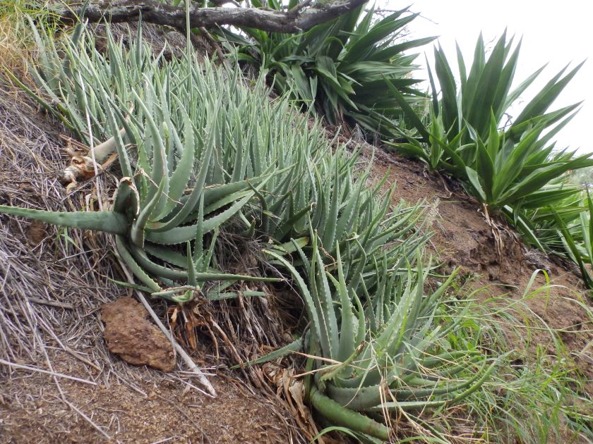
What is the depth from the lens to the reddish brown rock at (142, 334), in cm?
127.6
